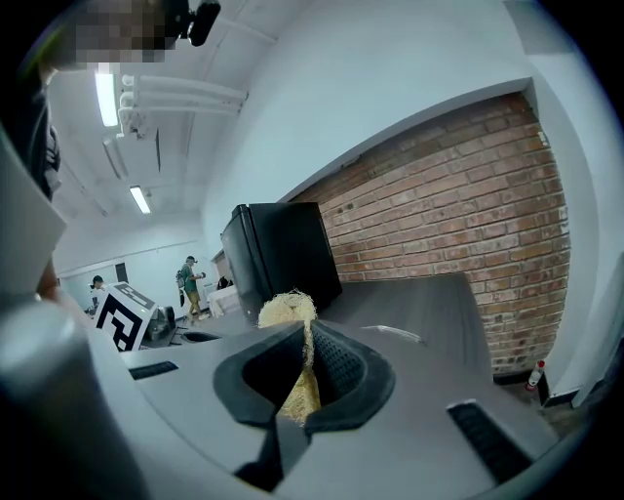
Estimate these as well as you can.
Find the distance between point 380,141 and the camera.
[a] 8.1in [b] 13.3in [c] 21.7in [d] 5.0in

[c]

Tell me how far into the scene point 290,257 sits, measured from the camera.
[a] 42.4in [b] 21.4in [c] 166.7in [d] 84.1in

[b]

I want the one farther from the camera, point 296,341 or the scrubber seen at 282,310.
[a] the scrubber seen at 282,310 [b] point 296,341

[a]

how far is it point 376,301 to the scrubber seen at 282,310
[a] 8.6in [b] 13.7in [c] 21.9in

[c]

